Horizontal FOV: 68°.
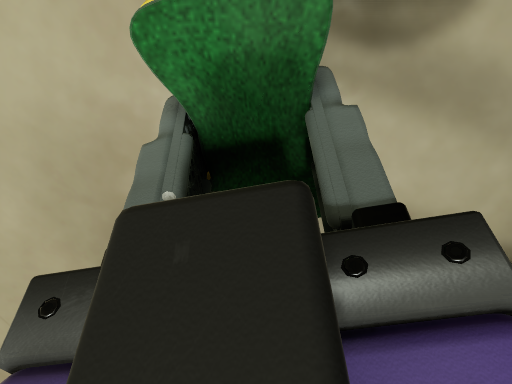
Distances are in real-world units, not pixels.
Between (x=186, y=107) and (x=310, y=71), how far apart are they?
4.3cm

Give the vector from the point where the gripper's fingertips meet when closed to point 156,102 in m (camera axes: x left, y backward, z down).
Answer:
(0.139, -0.374, -0.092)

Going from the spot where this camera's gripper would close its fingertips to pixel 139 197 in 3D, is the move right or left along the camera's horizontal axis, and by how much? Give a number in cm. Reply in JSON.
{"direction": "left", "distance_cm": 3.2}

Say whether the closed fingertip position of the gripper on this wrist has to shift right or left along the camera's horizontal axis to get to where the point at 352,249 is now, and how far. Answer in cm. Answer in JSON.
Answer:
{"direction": "right", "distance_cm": 2.0}

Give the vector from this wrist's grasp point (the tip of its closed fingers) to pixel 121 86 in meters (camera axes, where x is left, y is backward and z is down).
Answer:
(0.185, -0.367, -0.113)

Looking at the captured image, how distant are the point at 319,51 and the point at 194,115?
0.047 metres

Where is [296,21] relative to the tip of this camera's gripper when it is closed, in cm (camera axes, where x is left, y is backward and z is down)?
(-1.3, 4.4, -1.7)

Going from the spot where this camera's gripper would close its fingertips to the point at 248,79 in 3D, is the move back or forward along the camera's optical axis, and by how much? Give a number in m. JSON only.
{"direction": "back", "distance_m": 0.030}

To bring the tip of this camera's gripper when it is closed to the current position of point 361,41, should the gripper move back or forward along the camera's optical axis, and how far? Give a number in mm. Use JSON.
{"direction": "forward", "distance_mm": 322}

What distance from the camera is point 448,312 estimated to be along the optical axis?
60mm

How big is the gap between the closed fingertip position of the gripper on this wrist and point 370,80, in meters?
0.392

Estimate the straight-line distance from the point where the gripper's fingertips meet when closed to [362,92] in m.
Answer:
0.392

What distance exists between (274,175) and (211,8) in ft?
0.213

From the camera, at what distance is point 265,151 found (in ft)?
0.468

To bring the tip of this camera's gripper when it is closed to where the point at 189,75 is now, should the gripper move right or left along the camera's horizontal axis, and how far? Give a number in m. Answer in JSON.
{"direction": "left", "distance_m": 0.020}

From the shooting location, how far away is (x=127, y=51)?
0.500m

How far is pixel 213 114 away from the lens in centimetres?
13.2

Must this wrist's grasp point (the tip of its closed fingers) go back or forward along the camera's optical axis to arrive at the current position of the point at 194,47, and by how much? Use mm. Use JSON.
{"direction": "back", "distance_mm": 37}

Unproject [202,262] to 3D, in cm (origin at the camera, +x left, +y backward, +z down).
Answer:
(0.7, -4.9, 0.9)

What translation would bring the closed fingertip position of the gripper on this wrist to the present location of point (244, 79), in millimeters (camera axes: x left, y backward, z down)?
(2, 30, -4)
